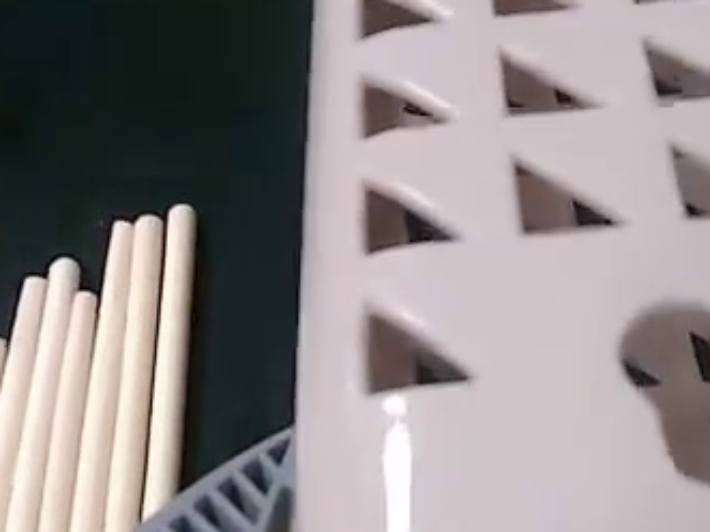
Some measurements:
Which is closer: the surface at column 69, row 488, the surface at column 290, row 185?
The surface at column 69, row 488

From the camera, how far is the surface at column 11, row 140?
21.4 cm

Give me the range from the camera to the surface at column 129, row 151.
20.7 cm

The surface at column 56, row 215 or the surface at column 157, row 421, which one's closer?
The surface at column 157, row 421

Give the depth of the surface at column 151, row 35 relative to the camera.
22.5 cm

